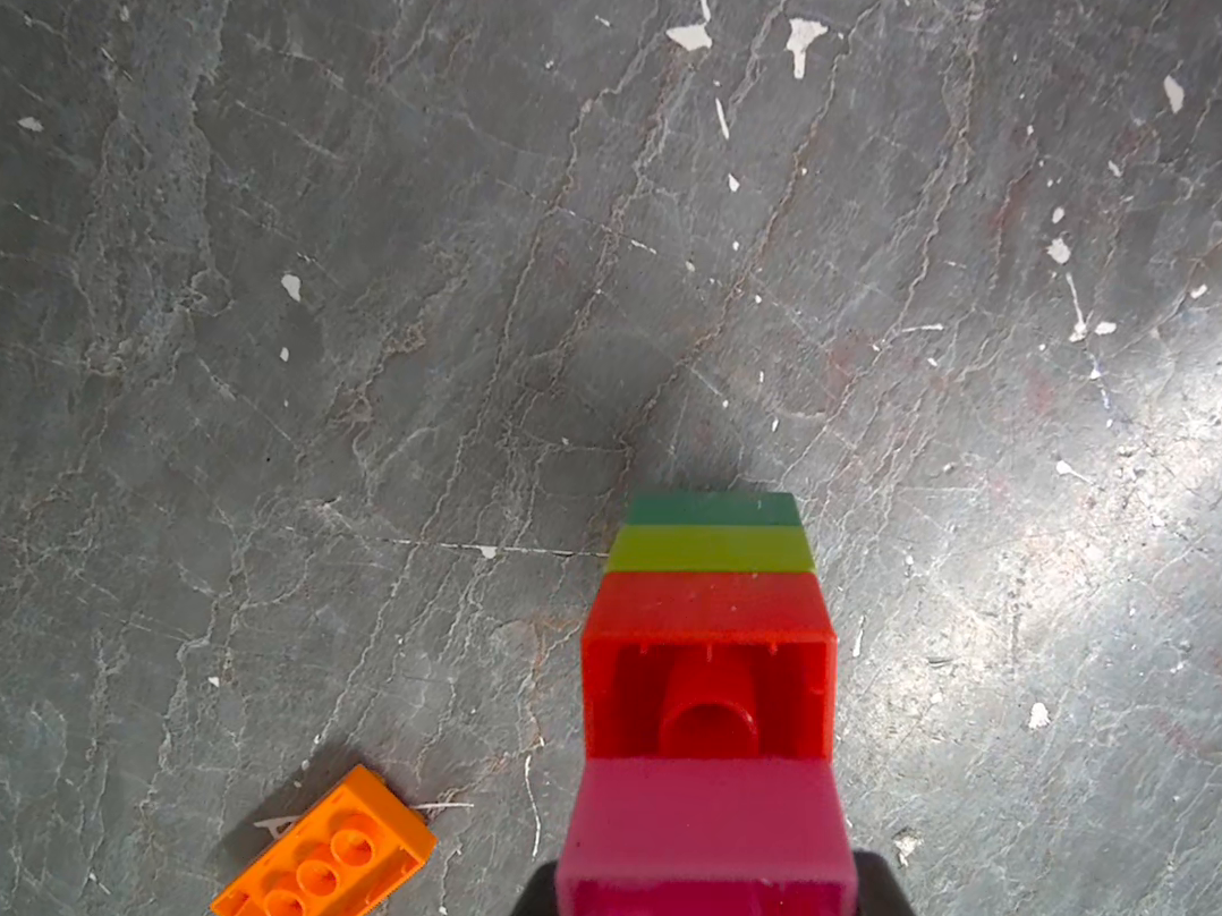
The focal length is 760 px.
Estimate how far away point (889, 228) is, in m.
0.173
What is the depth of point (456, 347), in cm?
18.8
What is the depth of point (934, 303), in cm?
17.6
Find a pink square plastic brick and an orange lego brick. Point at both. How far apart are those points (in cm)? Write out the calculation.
Pink square plastic brick: pixel (706, 863), depth ≈ 7.0 cm
Orange lego brick: pixel (359, 844), depth ≈ 22.3 cm
Gap in the image plane ≈ 12.2 cm
Depth gap = 22.3 - 7.0 = 15.3 cm
Total distance = √(gap in the image plane² + depth gap²) = √(12.2² + 15.3²) = 19.6 cm
